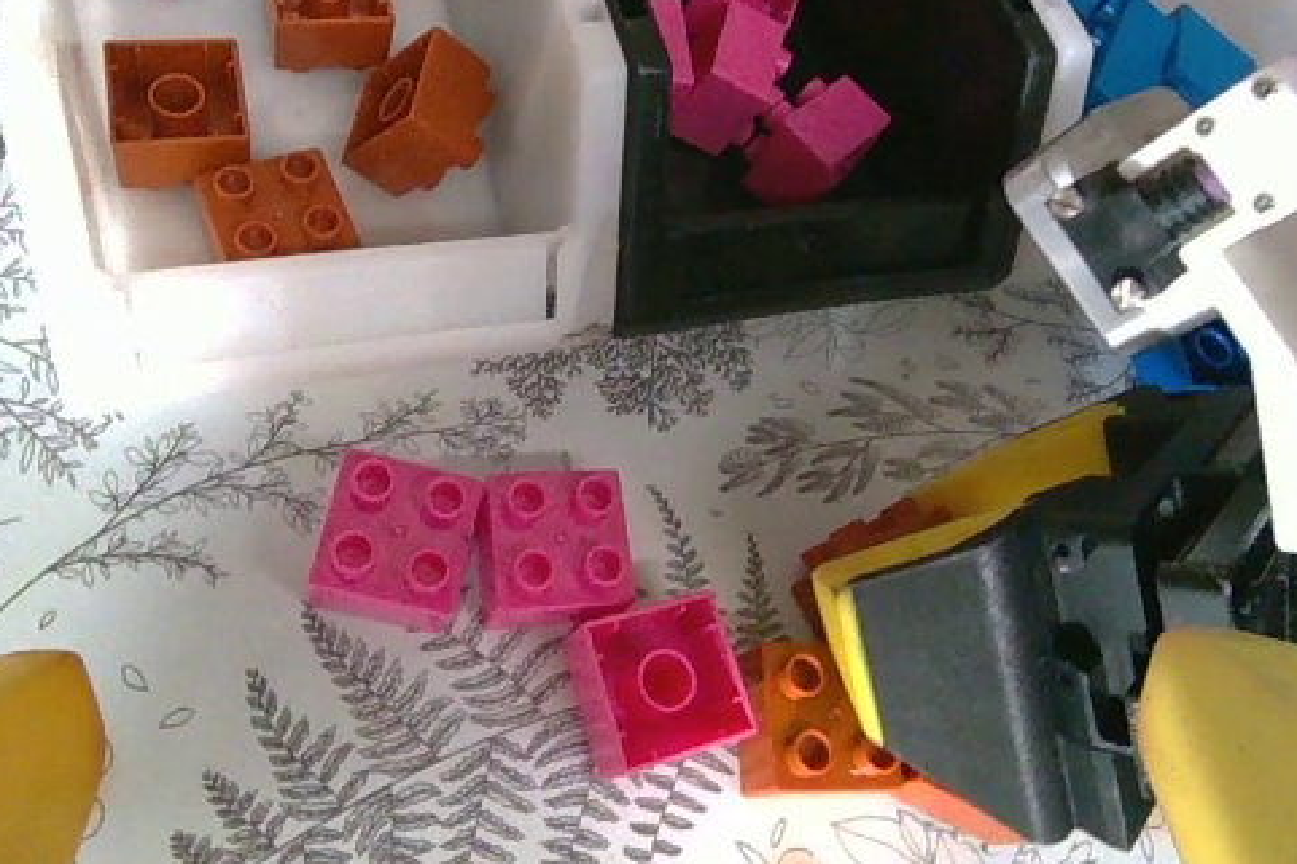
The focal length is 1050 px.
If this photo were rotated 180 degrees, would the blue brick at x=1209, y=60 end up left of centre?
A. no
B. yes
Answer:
B. yes
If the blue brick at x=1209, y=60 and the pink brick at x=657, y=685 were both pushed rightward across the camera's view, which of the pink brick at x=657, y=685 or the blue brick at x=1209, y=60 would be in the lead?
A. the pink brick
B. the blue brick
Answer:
B. the blue brick
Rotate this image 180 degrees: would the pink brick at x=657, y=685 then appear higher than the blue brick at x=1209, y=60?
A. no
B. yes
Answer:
B. yes
